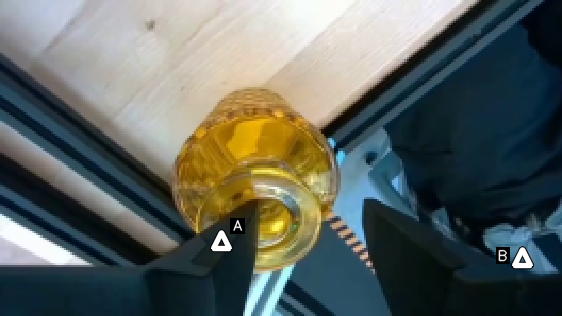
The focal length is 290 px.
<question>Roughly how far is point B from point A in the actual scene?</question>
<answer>Somewhere around 23.5 in.</answer>
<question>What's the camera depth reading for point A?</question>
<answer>Close to 2.8 in.</answer>
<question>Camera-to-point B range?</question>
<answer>I'd estimate 18.7 in.</answer>
